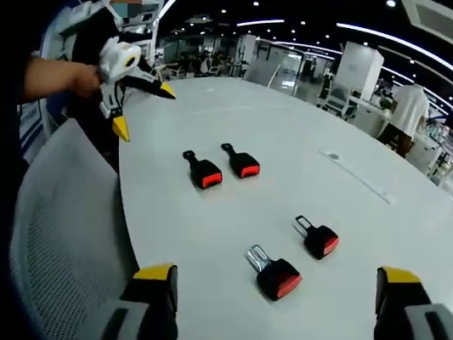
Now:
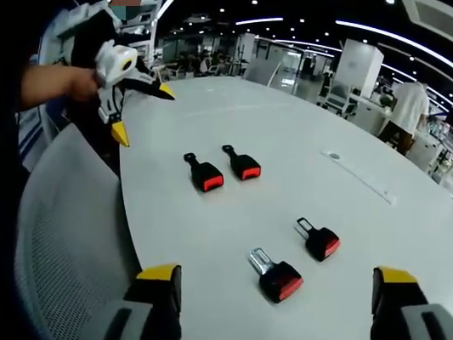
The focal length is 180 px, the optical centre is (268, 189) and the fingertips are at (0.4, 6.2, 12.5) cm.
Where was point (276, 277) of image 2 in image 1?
[274, 275]
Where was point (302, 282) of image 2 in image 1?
[301, 280]
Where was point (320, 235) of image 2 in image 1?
[319, 233]
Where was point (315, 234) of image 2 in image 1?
[314, 232]
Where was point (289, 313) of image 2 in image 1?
[287, 311]
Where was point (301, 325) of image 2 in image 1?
[300, 324]
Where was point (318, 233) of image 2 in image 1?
[317, 231]
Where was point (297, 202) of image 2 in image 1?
[296, 200]
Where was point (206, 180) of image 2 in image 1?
[205, 177]
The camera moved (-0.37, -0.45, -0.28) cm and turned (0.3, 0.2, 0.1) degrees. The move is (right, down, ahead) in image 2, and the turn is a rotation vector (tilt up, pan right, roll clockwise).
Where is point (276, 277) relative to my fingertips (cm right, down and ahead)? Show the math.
Same point in image 1: (274, 275)
Lens distortion: small
With the camera's turn undone = (274, 275) rotated by (-0.3, -0.2, -0.1) degrees = (274, 276)
Disparity in x = 274 - 276 = -2 px, too small to triangulate
Estimated depth ~ 22.2 cm
Right of the camera ~ 1.1 cm
Down from the camera ~ 11.9 cm
Offset = (right, down, depth) - fingertips = (1.1, 11.9, 22.2) - (0.4, 6.2, 12.5) = (0.7, 5.7, 9.7) cm
Is that point where the fingertips would close? no
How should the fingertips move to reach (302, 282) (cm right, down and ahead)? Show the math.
Same point in image 1: (301, 280)
Lens distortion: too large to triangulate
Estimated depth ~ 22.8 cm
Right of the camera ~ 4.9 cm
Down from the camera ~ 13.2 cm
Offset = (right, down, depth) - fingertips = (4.9, 13.2, 22.8) - (0.4, 6.2, 12.5) = (4.5, 7.0, 10.3) cm
Is that point where the fingertips would close? no
